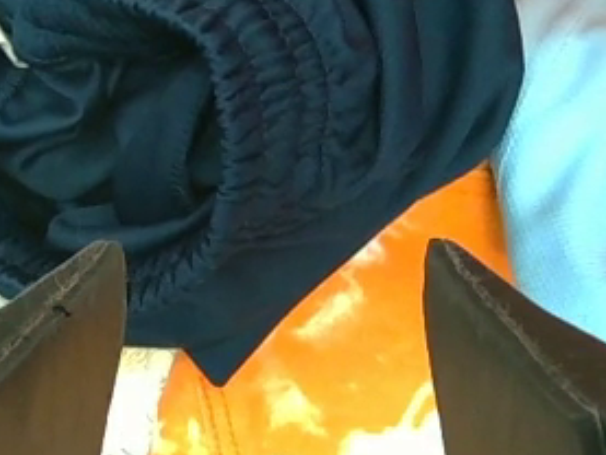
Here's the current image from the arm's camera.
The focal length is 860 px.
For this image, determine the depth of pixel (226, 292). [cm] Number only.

25.8

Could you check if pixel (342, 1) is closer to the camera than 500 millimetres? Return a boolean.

True

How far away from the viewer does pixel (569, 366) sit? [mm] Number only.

91

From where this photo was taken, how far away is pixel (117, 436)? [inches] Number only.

13.3

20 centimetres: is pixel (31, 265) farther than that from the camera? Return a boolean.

True

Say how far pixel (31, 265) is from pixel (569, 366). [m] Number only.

0.180

